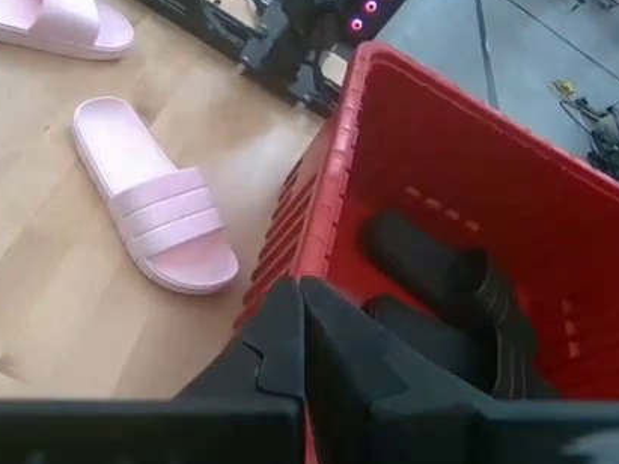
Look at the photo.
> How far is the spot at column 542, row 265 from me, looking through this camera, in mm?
Its depth is about 725 mm.
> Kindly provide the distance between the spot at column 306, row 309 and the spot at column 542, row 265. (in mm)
The distance is about 711 mm.
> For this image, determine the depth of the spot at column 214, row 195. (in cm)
I'd estimate 57.9 cm.
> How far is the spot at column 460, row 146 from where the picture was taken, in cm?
Roughly 61.3 cm.
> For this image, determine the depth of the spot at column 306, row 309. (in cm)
I'd estimate 8.9 cm.
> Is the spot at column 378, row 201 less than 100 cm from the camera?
yep
